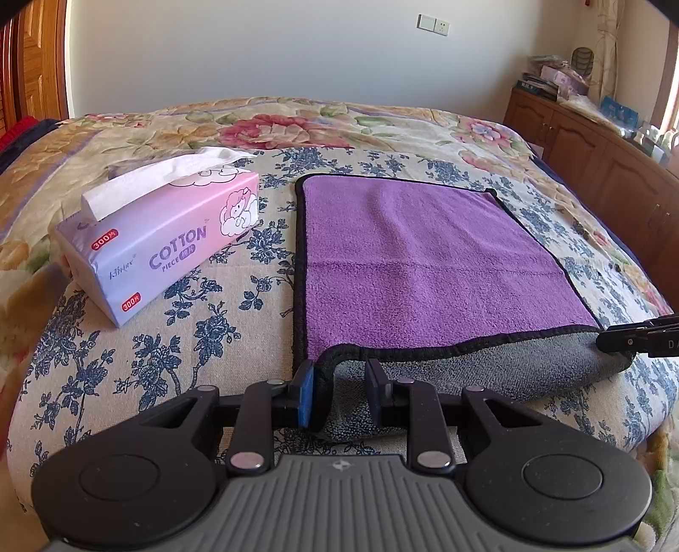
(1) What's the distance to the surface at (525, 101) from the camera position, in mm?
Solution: The camera is 1307 millimetres from the surface at (525, 101).
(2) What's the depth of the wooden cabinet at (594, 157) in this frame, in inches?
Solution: The depth is 38 inches.
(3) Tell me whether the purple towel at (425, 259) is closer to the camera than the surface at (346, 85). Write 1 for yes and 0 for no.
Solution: 1
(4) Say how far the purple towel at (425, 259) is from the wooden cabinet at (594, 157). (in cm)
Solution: About 137 centimetres apart.
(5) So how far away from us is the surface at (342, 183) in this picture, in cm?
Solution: Maybe 36 centimetres.
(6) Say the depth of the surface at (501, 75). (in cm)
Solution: It's about 132 centimetres away.
